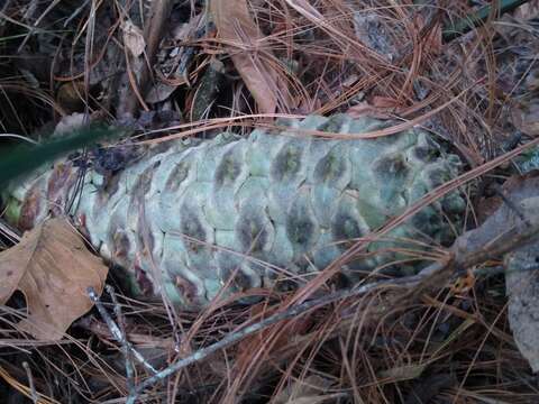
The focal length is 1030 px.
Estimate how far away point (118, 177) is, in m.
0.53
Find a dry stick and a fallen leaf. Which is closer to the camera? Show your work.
Dry stick: pixel (124, 340), depth ≈ 48.0 cm
Fallen leaf: pixel (133, 38), depth ≈ 58.9 cm
Compare the depths: 48.0 < 58.9
Closer: dry stick
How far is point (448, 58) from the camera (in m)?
0.59
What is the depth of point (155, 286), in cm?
51.3
